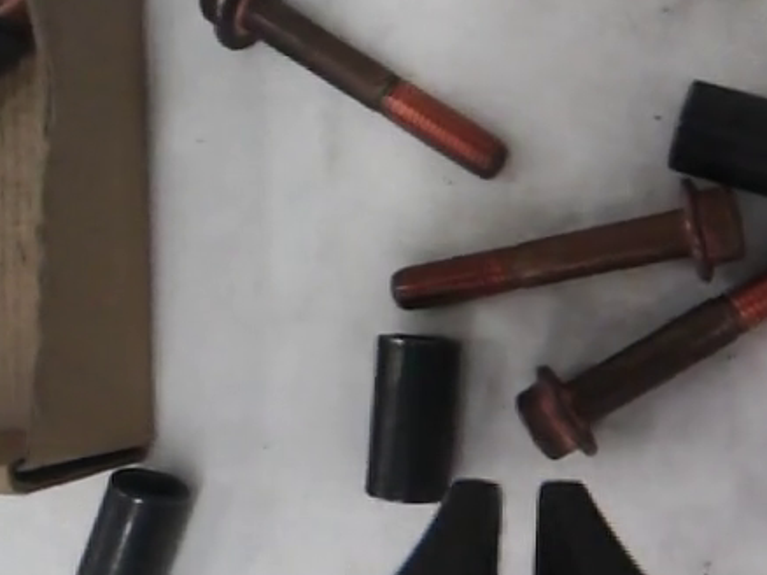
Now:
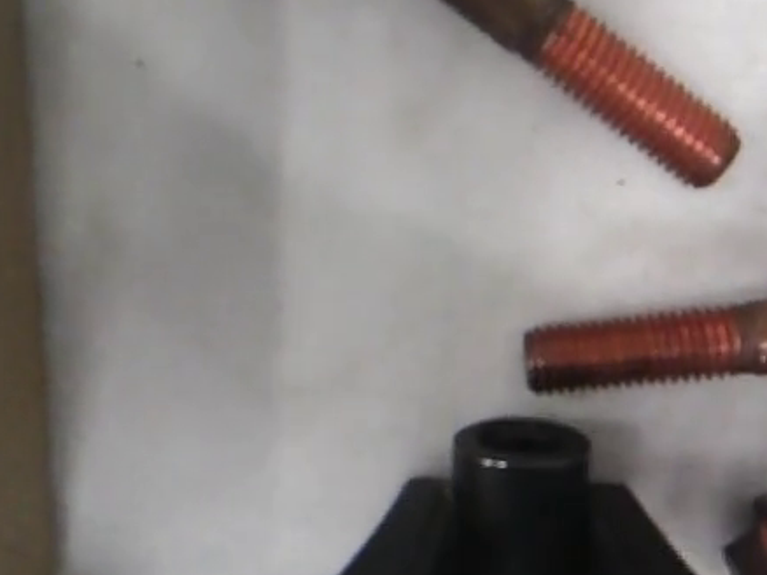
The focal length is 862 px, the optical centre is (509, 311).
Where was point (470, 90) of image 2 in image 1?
[364, 138]
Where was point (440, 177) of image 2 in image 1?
[351, 188]
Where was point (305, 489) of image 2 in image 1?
[285, 380]
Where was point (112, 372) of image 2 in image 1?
[185, 312]
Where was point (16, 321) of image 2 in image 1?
[135, 279]
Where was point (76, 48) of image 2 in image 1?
[171, 137]
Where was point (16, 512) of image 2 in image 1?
[130, 387]
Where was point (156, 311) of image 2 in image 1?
[207, 276]
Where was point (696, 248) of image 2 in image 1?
[498, 218]
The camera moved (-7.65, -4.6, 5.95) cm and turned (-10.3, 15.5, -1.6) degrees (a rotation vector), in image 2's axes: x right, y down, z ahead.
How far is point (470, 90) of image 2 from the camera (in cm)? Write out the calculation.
Match in image 1: (364, 138)
Lens distortion: small
Corrected for the turn = (364, 138) rotated by (10.3, -15.5, 1.6) degrees = (97, -65)
Shift in x = 97 - 470 = -373 px
Pixels from centre = 97 - 509 = -412 px
Depth = (focal length · move right - pixels from centre · move ahead) / shift = (862 · (-7.65) - (-412) · 5.95) / (-373) = (-6594.3 - (-2451.4)) / (-373) = -4142.9 / (-373) = 11.1 cm
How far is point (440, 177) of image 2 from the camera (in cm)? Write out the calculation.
Match in image 1: (351, 188)
Lens distortion: small
Corrected for the turn = (351, 188) rotated by (10.3, -15.5, 1.6) degrees = (82, -6)
Shift in x = 82 - 440 = -358 px
Pixels from centre = 82 - 509 = -427 px
Depth = (focal length · move right - pixels from centre · move ahead) / shift = (862 · (-7.65) - (-427) · 5.95) / (-358) = (-6594.3 - (-2540.65)) / (-358) = -4053.65 / (-358) = 11.3 cm
